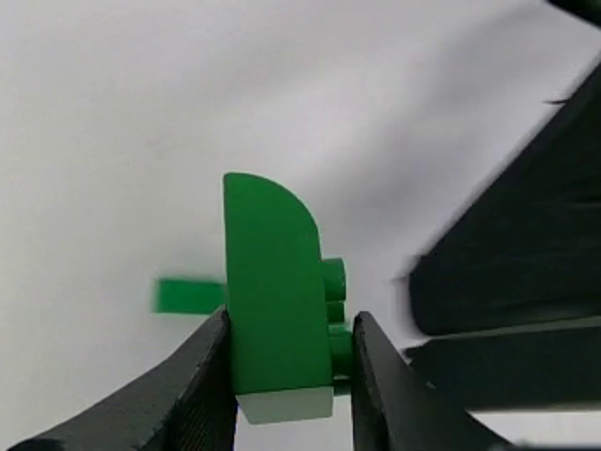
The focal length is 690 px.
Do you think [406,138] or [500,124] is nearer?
[406,138]

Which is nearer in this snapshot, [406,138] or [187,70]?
[187,70]

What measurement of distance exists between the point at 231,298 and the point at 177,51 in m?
0.24

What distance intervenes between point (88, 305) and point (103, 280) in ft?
0.04

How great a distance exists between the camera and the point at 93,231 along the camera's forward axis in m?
0.32

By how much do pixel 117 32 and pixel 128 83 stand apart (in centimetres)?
2.5

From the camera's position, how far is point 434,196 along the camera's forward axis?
1.280 feet

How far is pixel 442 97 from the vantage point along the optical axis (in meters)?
0.40

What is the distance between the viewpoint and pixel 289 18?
1.202ft

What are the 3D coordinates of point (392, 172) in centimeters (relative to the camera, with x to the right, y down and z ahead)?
(5.1, -3.0, 38.2)

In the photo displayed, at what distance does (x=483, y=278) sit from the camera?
117 mm

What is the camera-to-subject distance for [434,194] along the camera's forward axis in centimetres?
39.0

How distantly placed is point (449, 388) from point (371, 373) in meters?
0.11

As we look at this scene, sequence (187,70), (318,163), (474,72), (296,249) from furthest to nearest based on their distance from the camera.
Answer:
1. (474,72)
2. (318,163)
3. (187,70)
4. (296,249)

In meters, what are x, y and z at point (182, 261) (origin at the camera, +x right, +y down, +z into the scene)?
(-0.057, 0.017, 0.332)

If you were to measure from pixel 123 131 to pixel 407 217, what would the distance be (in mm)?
159

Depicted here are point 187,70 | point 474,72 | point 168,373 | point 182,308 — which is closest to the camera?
point 168,373

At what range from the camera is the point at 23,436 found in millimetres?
297

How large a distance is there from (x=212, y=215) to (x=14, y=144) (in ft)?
0.31

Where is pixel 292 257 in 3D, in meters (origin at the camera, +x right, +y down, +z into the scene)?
(-0.001, 0.006, 0.136)

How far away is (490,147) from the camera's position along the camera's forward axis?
16.11 inches

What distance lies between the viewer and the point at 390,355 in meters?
0.11

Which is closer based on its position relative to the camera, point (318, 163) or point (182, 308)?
point (182, 308)
